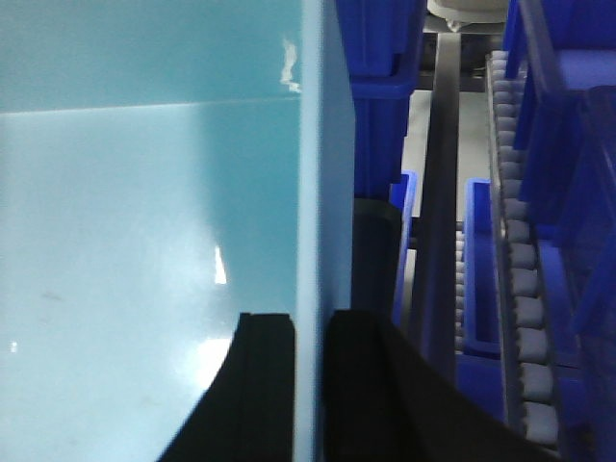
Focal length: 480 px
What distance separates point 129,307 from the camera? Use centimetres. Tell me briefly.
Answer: In this image, the depth of point 129,307 is roughly 21.8 cm.
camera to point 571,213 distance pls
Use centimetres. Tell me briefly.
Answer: The range from the camera to point 571,213 is 47.8 cm.
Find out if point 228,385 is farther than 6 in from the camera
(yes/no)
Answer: no
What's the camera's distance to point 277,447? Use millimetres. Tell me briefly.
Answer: From where the picture was taken, point 277,447 is about 70 mm away.
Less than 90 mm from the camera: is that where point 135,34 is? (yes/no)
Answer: no
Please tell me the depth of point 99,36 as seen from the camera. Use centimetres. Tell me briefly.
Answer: In this image, the depth of point 99,36 is roughly 19.5 cm.
